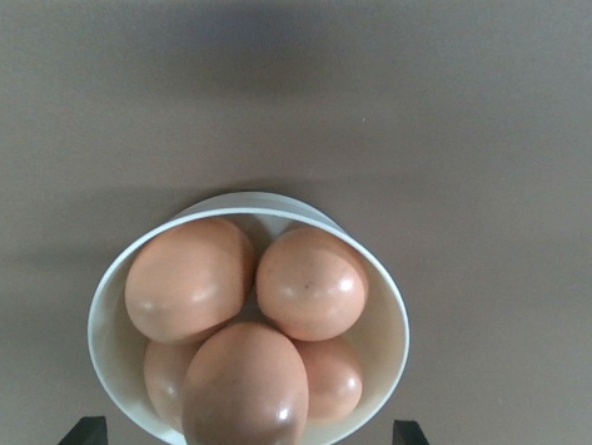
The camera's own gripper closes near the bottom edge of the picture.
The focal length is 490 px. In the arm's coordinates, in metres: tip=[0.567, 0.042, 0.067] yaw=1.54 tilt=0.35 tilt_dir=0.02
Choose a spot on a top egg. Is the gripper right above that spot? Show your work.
Top egg: pixel (244, 396)
Spot straight below the gripper: (255, 431)
Offset right in the image ≈ -0.003 m
Offset up in the image ≈ 0.019 m
Image right, in the arm's axes = (cos(yaw), sin(yaw)) = (cos(1.54), sin(1.54)) = (0.031, 1.000)
Image up, in the arm's axes = (-sin(yaw), cos(yaw)) = (-1.000, 0.031)
Move = offset right × image right + offset up × image up = -0.003 × (0.031, 1.000) + 0.019 × (-1.000, 0.031) = (-0.019, -0.002) m
Goal = tip + move = (0.567, 0.042) + (-0.019, -0.002) = (0.548, 0.040) m
Length of the move = √((-0.019)² + (-0.002)²) = 0.019 m
Lined up (within 0.02 m)? 0.019 < 0.02, so yes
